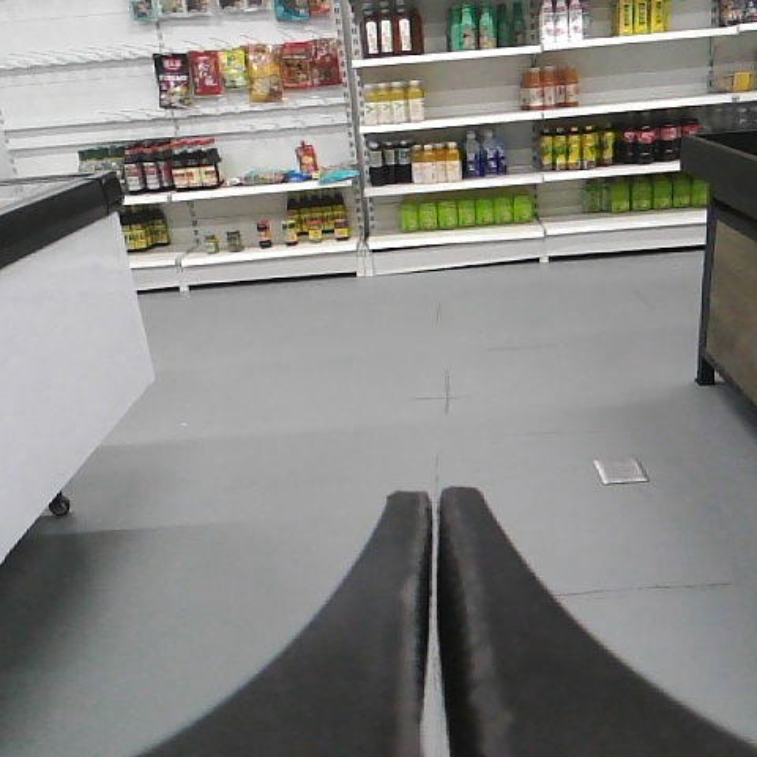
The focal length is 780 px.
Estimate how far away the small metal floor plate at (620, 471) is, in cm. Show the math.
Real size ≈ 12.3 cm
Opposite edges: (597, 472), (646, 470)
Size in pixels = √((646 − 597)² + (472 − 470)²) = 49 px
Distance = focal length × real size ÷ size in pixels = 780 × 12.3 ÷ 49 = 195.8 cm
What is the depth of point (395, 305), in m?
3.477
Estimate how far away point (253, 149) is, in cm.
412.0
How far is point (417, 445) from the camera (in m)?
2.206
